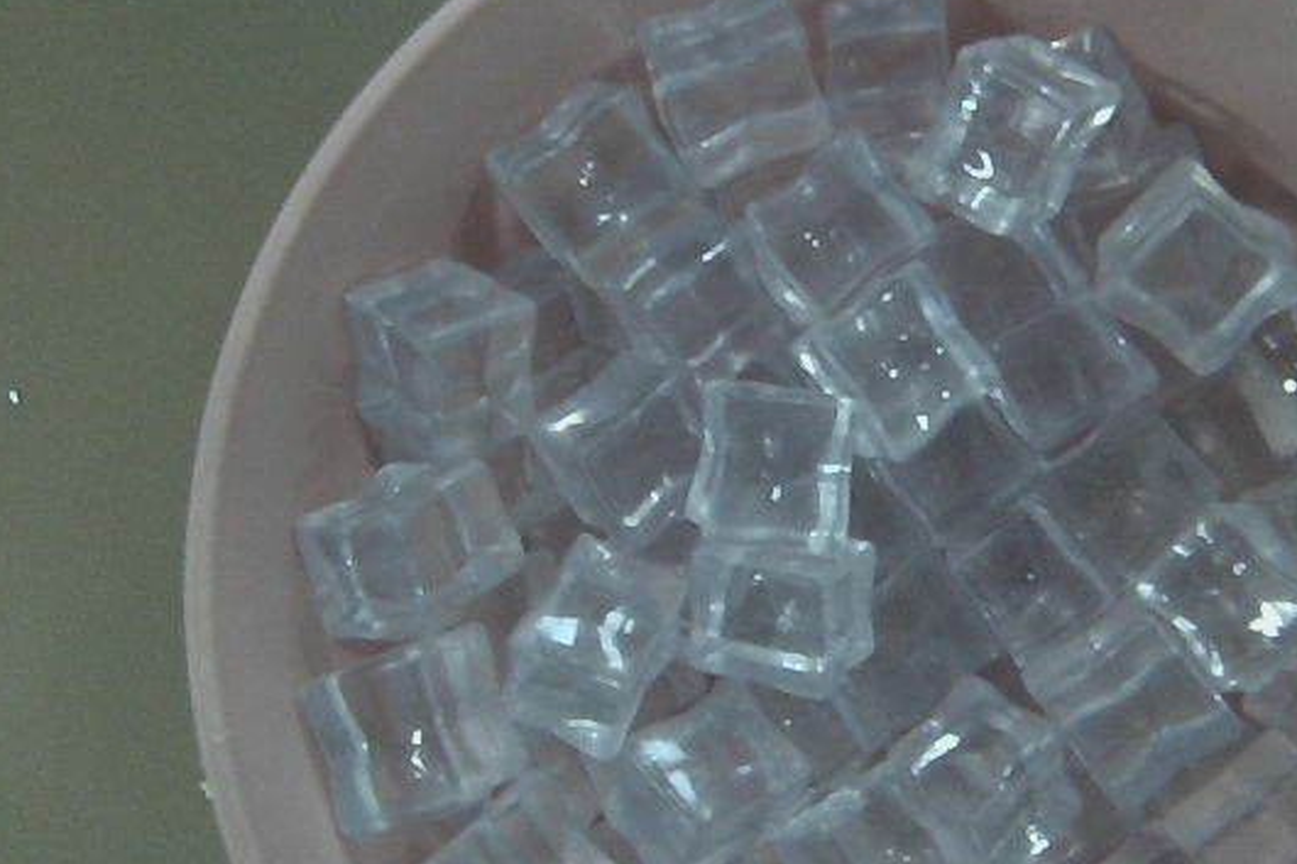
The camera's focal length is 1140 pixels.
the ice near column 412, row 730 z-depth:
16 centimetres.
